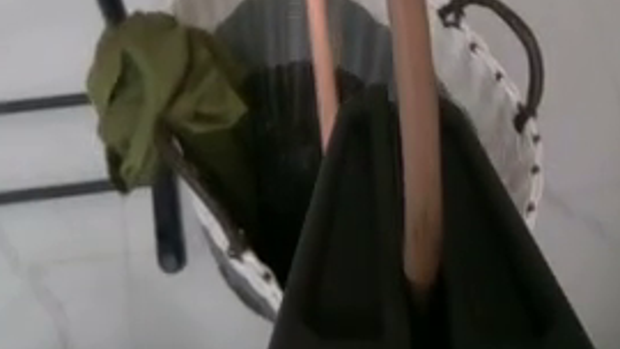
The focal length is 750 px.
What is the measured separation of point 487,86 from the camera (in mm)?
739

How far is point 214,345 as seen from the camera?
107.0 cm

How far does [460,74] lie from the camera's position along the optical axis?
783mm

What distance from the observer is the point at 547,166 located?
1.17m

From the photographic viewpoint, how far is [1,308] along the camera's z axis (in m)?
1.06

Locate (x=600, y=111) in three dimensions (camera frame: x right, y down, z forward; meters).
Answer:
(0.480, -0.105, 1.201)

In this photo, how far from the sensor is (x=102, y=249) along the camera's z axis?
109.3cm

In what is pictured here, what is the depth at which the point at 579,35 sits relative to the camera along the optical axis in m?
1.24

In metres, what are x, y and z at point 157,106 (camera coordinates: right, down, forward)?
(-0.124, -0.056, 0.605)

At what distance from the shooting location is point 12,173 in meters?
1.11

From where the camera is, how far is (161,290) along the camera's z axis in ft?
3.56

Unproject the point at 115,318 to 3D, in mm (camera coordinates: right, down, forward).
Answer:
(-274, 201, 1070)
